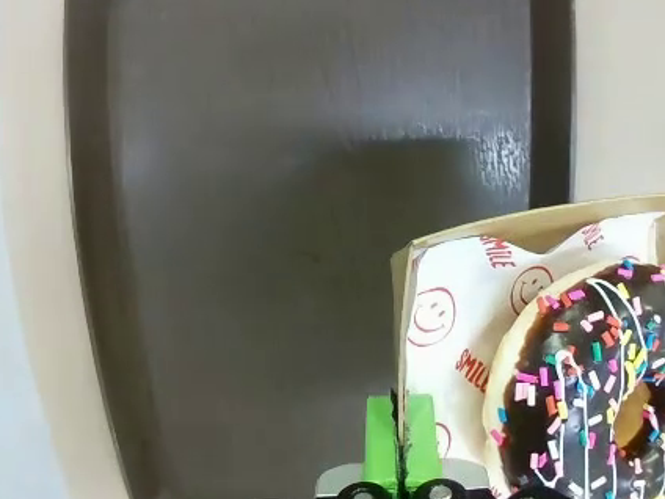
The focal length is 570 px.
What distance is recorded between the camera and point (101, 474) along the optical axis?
14.75 inches

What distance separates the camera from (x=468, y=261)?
0.503ft

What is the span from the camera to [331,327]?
0.343m

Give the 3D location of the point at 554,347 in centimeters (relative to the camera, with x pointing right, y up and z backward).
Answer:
(6.1, -2.7, -14.7)

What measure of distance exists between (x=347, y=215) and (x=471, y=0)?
145 mm

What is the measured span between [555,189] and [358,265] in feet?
0.407

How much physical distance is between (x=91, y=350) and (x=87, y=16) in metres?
0.210

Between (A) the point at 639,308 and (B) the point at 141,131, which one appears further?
(B) the point at 141,131

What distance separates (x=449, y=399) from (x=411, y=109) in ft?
0.651

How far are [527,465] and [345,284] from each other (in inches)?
7.79

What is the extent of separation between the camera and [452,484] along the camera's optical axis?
101 millimetres

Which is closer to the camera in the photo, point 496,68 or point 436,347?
point 436,347

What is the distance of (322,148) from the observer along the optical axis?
31.9cm

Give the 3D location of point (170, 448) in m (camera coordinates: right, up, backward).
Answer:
(-0.114, -0.135, -0.366)

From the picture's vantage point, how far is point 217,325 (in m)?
0.344

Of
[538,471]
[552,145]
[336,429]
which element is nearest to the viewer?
[538,471]

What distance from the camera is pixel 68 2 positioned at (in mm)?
282

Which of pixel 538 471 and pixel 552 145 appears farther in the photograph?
pixel 552 145

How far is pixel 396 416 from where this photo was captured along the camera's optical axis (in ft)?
0.429

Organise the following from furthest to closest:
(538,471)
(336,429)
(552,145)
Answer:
(336,429)
(552,145)
(538,471)

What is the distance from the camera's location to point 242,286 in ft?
1.109

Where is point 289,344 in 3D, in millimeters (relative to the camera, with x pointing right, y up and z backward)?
(-27, -58, -346)

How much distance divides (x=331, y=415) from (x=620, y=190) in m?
0.235
